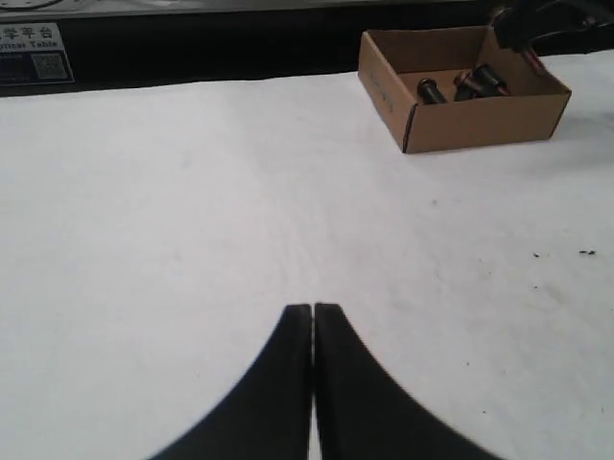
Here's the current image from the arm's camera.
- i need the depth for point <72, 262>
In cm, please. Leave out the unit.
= 32.7
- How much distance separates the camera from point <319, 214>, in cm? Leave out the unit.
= 36.8
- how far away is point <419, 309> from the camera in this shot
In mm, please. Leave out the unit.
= 304
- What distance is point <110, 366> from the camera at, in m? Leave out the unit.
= 0.270
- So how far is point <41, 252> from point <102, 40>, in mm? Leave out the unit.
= 290
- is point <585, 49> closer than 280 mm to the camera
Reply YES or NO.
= NO
